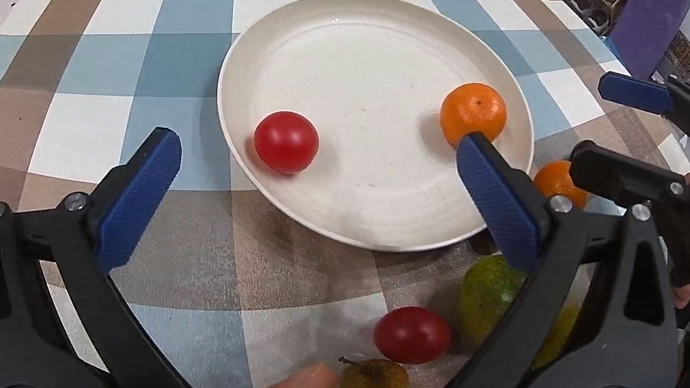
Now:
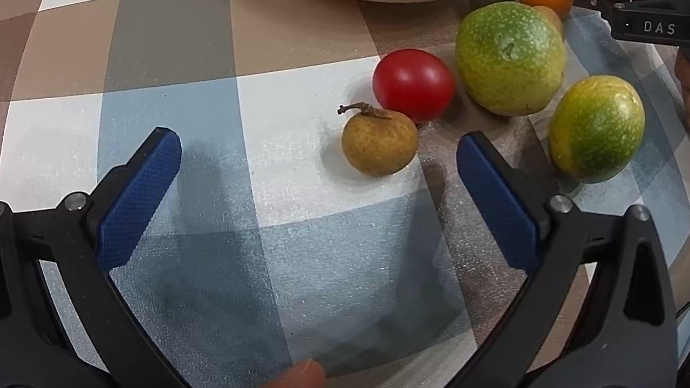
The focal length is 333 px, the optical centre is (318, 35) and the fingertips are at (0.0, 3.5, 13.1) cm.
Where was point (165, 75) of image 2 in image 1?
[168, 299]
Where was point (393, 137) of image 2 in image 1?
out of view
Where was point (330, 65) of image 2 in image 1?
[336, 304]
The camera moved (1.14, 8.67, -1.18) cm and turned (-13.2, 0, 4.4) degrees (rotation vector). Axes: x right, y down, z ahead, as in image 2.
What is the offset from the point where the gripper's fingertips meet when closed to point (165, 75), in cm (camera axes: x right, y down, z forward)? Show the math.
Match in image 1: (168, 299)
Lens distortion: too large to triangulate
Depth by eye ≈ 15.3 cm
Right of the camera ≈ -7.6 cm
Down from the camera ≈ 2.0 cm
From the fingertips = (right, down, depth) − fingertips = (-7.6, 2.0, 15.3) − (0.0, 3.5, 13.1) = (-7.6, -1.5, 2.2) cm
Is that point where the fingertips would close? no
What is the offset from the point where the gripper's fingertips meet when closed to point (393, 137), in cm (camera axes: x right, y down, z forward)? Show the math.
Match in image 1: out of view, so can't triangulate
Depth by eye ≈ 11.5 cm
Right of the camera ≈ 2.8 cm
Down from the camera ≈ 3.7 cm
From the fingertips = (right, down, depth) − fingertips = (2.8, 3.7, 11.5) − (0.0, 3.5, 13.1) = (2.8, 0.2, -1.6) cm
Is that point where the fingertips would close? maybe
